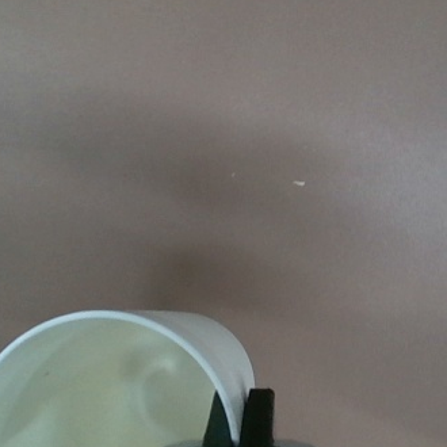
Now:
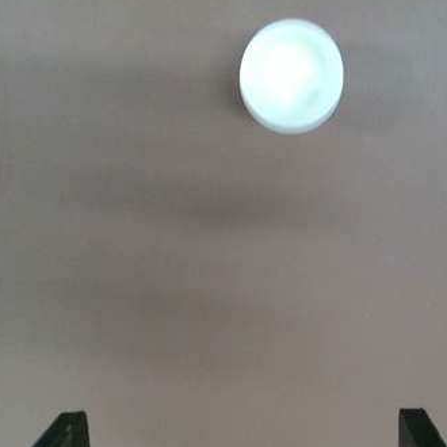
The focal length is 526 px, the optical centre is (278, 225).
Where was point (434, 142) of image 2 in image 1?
out of view
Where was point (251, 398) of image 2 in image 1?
out of view
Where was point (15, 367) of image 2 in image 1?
out of view
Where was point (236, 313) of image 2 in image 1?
out of view
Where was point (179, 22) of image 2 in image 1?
[107, 198]
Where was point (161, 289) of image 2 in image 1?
out of view
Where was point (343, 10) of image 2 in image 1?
[343, 223]
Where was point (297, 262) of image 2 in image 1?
out of view
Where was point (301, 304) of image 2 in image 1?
out of view
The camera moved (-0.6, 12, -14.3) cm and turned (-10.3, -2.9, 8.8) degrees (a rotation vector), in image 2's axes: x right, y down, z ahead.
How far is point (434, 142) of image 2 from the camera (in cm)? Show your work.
In image 1: out of view, so can't triangulate
Depth by eye ≈ 46.4 cm
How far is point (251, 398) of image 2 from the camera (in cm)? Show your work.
In image 1: out of view, so can't triangulate
Depth by eye ≈ 55.1 cm
